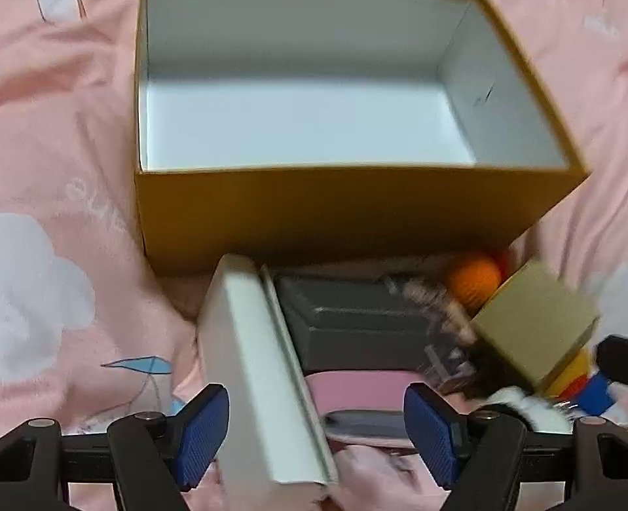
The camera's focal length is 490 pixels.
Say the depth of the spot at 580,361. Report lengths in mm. 292 mm
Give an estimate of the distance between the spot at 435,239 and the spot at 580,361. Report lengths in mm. 138 mm
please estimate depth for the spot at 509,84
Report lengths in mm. 371 mm
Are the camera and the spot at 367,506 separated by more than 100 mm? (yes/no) yes
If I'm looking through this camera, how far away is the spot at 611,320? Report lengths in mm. 323 mm
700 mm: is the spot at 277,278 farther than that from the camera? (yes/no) no
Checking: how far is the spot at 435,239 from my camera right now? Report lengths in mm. 353 mm
